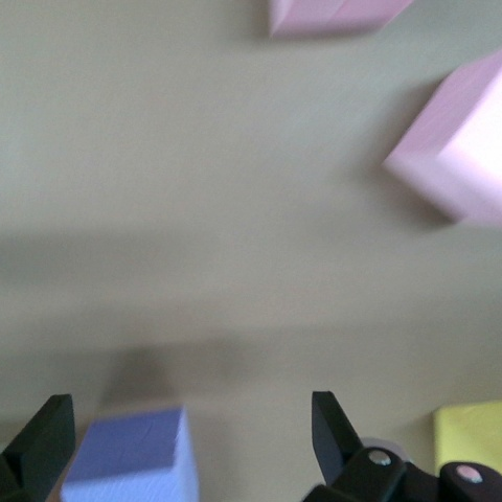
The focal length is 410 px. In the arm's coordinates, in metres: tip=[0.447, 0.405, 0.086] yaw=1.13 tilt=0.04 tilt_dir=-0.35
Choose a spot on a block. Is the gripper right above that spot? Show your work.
Block: pixel (135, 457)
Where the gripper would land: (200, 329)
Error right in the image ≈ -0.032 m
Error up in the image ≈ -0.053 m
Image right, in the arm's axes = (cos(yaw), sin(yaw)) = (cos(1.13), sin(1.13)) = (0.427, 0.904)
Image up, in the arm's axes = (-sin(yaw), cos(yaw)) = (-0.904, 0.427)
Move = error right × image right + error up × image up = -0.032 × (0.427, 0.904) + (-0.053) × (-0.904, 0.427) = (0.034, -0.052) m
New position = tip + move = (0.447, 0.405) + (0.034, -0.052) = (0.481, 0.353) m
Distance to move = √(0.034² + (-0.052)²) = 0.062 m
Lined up (within 0.02 m)? 0.062 ≥ 0.02, so no
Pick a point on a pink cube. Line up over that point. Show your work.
Pink cube: pixel (293, 16)
Where the gripper would land: (200, 329)
Error right in the image ≈ 0.052 m
Error up in the image ≈ 0.174 m
Image right, in the arm's axes = (cos(yaw), sin(yaw)) = (cos(1.13), sin(1.13)) = (0.427, 0.904)
Image up, in the arm's axes = (-sin(yaw), cos(yaw)) = (-0.904, 0.427)
Move = error right × image right + error up × image up = 0.052 × (0.427, 0.904) + 0.174 × (-0.904, 0.427) = (-0.135, 0.121) m
New position = tip + move = (0.447, 0.405) + (-0.135, 0.121) = (0.312, 0.526) m
Distance to move = √((-0.135)² + 0.121²) = 0.181 m
Lined up before the move (within 0.02 m)? 0.181 ≥ 0.02, so no
